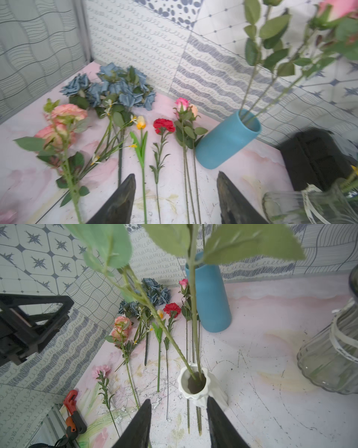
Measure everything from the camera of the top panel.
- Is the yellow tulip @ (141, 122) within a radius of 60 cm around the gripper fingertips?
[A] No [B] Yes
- B
